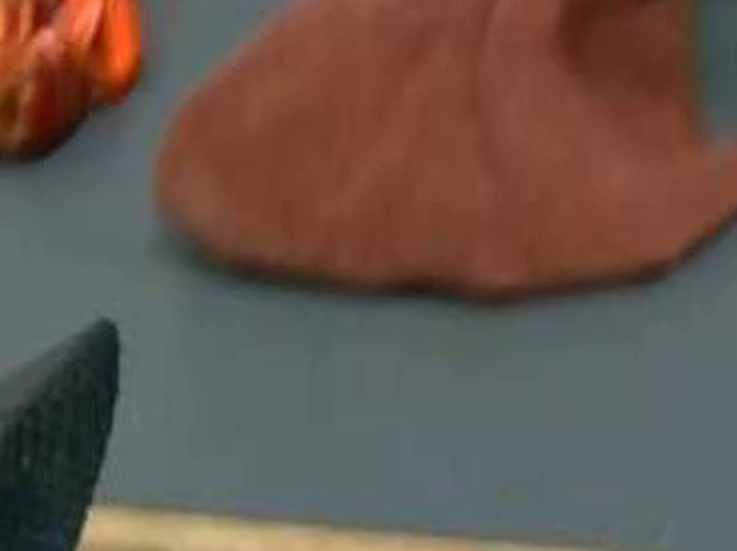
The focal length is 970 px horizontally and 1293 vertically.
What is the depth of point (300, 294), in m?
0.258
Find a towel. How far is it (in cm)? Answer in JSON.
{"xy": [458, 116], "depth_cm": 25.5}
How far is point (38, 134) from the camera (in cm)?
31.8
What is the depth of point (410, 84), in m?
0.260
